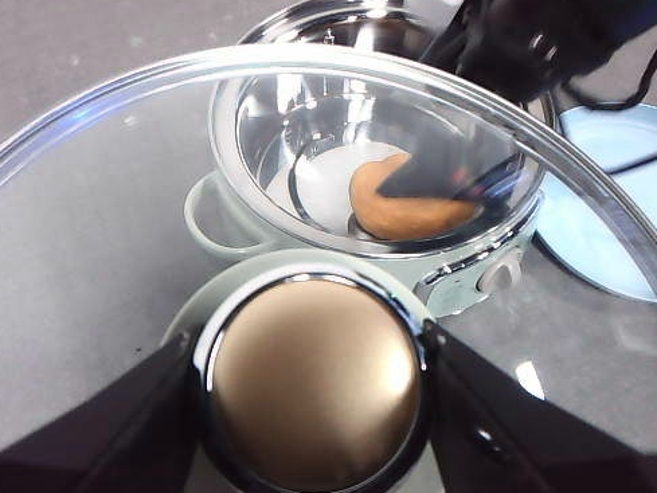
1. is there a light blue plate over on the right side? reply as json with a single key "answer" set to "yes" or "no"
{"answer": "yes"}
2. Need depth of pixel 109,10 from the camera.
26.2 inches
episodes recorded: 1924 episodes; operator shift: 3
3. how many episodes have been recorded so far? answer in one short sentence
1924 episodes have been recorded so far.
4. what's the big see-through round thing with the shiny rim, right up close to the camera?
it's a clear lid.
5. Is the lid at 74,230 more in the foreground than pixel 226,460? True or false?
false
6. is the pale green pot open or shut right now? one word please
open
